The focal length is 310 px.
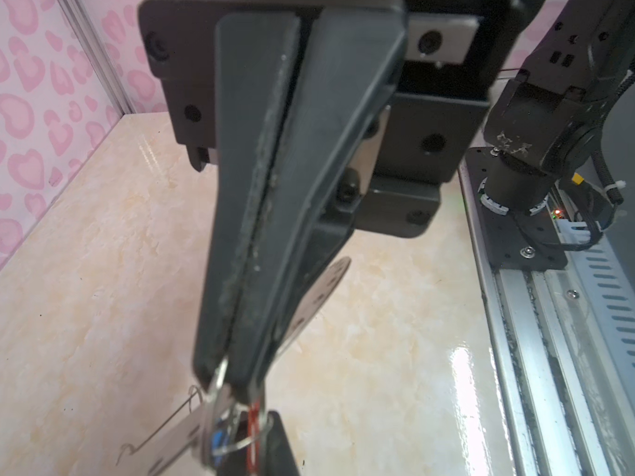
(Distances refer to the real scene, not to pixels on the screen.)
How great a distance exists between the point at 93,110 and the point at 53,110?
4.16 inches

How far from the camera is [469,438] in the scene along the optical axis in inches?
11.85

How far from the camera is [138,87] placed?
2.334 feet

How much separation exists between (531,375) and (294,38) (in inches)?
14.47

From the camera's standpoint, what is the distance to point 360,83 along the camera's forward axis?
0.070 metres

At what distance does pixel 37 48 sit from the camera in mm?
516

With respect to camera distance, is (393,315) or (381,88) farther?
(393,315)

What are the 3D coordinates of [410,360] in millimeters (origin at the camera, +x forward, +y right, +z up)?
(342, 91, -118)

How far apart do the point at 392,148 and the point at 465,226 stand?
376 mm

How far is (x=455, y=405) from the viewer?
317 millimetres

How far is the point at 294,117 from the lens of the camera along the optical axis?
0.067 metres

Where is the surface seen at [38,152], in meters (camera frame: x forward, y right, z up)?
(0.522, -0.544, 0.159)

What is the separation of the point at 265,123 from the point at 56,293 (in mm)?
512

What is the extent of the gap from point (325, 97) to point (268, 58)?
1.6 cm

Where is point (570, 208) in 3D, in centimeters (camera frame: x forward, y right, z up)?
(46.2, 30.4, 3.2)

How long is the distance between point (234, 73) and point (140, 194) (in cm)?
54.8

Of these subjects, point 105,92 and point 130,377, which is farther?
point 105,92

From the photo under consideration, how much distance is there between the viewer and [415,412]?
0.313m

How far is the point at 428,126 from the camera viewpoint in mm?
102

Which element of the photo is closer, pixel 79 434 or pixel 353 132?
pixel 353 132

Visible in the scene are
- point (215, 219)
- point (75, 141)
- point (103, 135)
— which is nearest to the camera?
point (215, 219)

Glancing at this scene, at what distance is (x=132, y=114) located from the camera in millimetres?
709

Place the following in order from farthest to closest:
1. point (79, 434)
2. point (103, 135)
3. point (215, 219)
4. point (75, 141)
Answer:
point (103, 135), point (75, 141), point (79, 434), point (215, 219)
